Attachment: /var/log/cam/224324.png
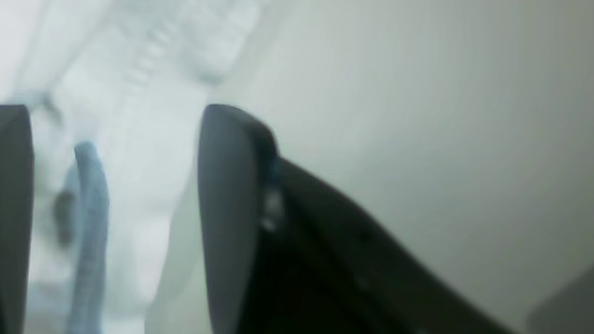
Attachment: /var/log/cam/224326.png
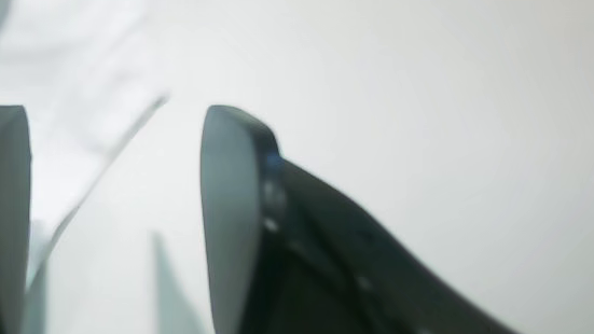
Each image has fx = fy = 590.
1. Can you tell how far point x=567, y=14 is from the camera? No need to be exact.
23 centimetres.
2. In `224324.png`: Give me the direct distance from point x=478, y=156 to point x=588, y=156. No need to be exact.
6 centimetres.
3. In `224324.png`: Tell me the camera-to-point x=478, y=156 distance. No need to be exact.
24 centimetres.
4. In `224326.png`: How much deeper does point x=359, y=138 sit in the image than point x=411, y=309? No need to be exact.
14 centimetres.
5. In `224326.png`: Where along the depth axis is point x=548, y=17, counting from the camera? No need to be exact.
23 centimetres.
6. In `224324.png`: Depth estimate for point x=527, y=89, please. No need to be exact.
25 centimetres.
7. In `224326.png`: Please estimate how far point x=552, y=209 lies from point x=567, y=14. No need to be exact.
7 centimetres.
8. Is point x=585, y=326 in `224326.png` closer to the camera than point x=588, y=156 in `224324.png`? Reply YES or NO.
YES.
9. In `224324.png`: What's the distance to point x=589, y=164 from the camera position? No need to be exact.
28 centimetres.
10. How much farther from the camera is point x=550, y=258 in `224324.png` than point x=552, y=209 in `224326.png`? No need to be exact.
5 centimetres.
